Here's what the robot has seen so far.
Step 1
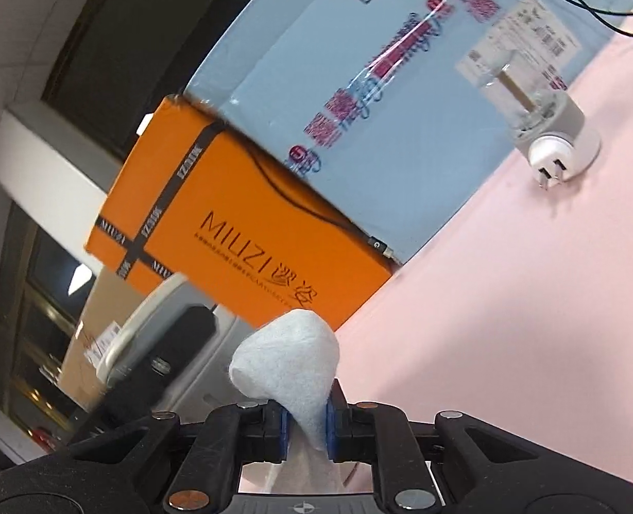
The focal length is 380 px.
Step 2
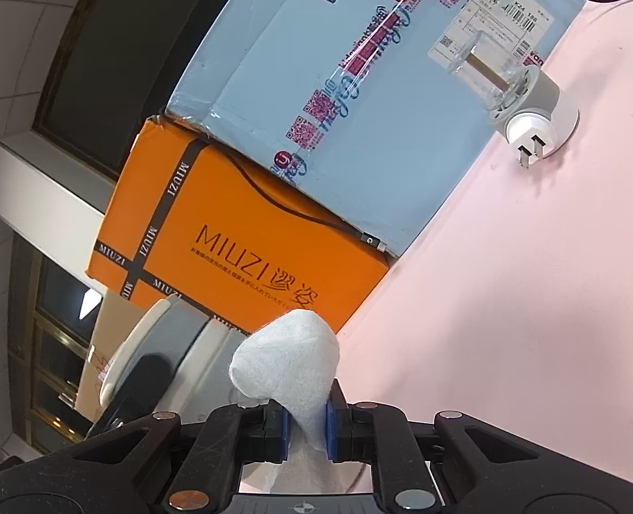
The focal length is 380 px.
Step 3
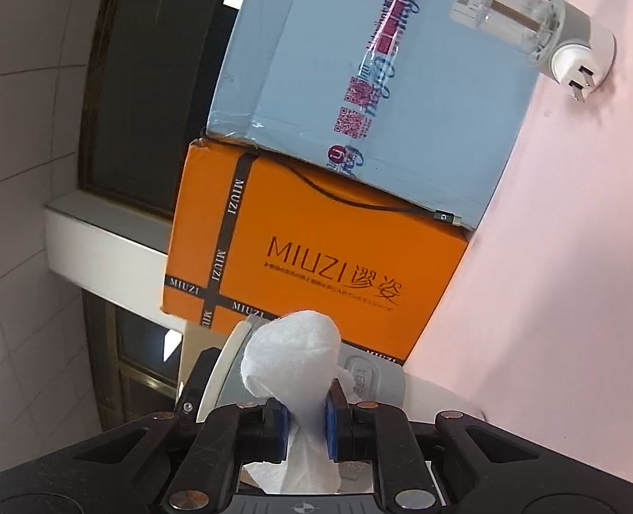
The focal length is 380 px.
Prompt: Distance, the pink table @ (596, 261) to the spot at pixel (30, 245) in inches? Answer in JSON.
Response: {"result_in": 110.1}

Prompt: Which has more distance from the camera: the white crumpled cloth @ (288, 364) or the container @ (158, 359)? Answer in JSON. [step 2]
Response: {"result": "container"}

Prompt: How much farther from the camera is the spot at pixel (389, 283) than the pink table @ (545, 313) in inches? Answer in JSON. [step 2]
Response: {"result_in": 8.7}

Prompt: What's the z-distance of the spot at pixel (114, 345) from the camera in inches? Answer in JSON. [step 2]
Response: {"result_in": 22.0}

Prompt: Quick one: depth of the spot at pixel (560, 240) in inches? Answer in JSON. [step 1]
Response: {"result_in": 7.7}

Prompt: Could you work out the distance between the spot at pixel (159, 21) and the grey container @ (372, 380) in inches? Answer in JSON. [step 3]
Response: {"result_in": 126.6}

